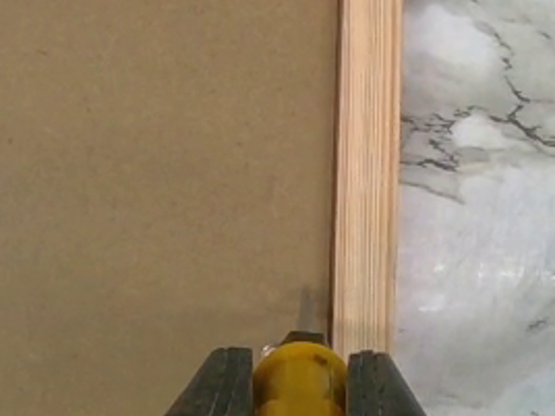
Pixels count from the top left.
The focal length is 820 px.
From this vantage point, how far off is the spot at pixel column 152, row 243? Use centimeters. About 21.6 cm.
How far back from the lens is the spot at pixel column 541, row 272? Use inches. About 8.7 in.
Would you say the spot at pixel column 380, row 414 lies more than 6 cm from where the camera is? Yes.
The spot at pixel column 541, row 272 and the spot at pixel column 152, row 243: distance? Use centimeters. About 10.6 cm.
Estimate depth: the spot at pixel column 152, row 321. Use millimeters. About 214 mm.
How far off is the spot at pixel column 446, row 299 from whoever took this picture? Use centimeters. About 22.1 cm.
